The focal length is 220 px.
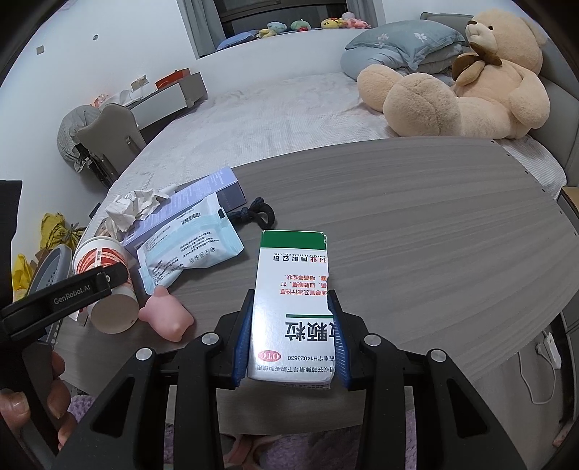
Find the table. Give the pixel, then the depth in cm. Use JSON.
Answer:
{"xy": [433, 234], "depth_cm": 16.5}

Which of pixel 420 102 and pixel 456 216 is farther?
pixel 420 102

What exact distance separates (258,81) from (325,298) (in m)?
1.77

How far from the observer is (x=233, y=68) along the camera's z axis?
121.6cm

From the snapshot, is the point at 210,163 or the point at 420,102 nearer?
the point at 420,102

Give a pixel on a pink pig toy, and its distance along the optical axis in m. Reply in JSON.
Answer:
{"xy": [166, 319], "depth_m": 0.138}

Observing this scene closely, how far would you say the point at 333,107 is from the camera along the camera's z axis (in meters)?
0.68

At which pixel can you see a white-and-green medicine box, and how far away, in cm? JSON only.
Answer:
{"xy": [292, 306], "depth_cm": 9.9}

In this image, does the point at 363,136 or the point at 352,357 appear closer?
the point at 352,357

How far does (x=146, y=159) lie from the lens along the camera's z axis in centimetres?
76.7

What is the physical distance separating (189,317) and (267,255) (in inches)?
3.51

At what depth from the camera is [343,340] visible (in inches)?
3.11

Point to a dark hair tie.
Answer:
[257, 213]

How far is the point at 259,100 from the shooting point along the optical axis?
37.05 inches

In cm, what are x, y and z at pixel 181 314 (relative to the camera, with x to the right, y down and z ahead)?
(-8.0, 4.9, 14.5)

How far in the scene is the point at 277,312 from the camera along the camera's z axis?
9.7 cm

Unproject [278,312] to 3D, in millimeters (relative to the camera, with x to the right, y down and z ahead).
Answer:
(-6, 29, 97)

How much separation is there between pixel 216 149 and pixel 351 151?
48.9cm

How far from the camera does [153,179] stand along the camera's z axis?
0.59 m

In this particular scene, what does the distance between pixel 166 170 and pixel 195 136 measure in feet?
0.87

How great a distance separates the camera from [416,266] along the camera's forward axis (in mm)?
152

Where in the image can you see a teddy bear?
(460, 79)
